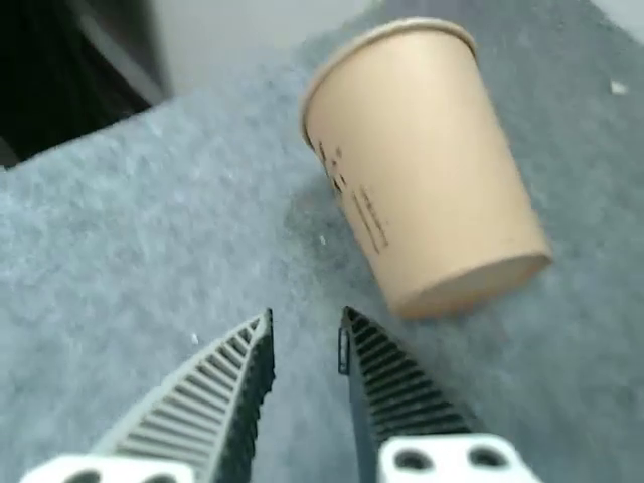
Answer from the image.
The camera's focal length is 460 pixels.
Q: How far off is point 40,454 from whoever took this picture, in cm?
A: 13.2 cm.
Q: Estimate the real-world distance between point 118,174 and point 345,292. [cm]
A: 10.4 cm.
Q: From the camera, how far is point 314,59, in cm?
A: 22.9 cm.
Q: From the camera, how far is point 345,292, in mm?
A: 161 mm.
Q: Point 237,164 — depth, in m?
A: 0.191 m.
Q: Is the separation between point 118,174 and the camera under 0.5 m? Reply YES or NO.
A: YES.
